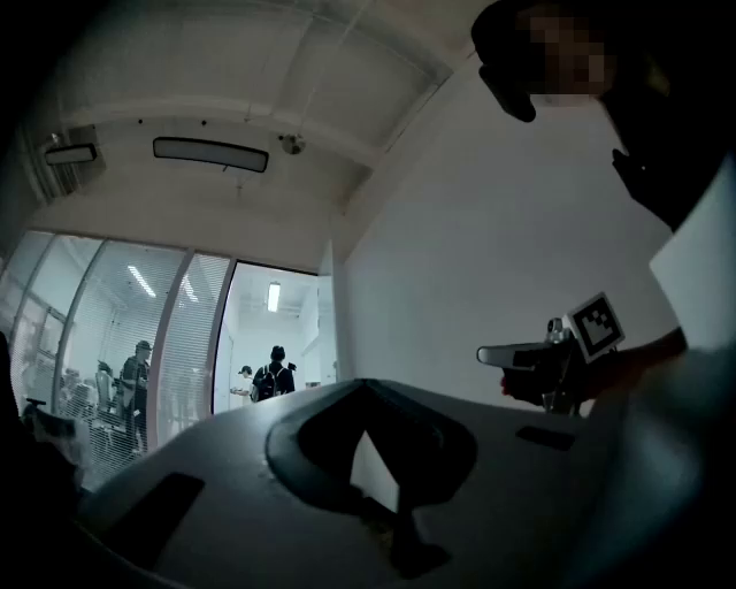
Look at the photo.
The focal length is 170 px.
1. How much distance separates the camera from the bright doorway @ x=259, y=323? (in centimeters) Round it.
414 centimeters from the camera.
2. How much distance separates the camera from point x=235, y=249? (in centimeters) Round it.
144 centimeters from the camera.
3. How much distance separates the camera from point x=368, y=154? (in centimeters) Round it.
178 centimeters from the camera.
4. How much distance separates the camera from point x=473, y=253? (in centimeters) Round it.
68 centimeters from the camera.
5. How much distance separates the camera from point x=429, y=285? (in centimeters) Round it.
88 centimeters from the camera.
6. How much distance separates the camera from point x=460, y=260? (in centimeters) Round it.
73 centimeters from the camera.
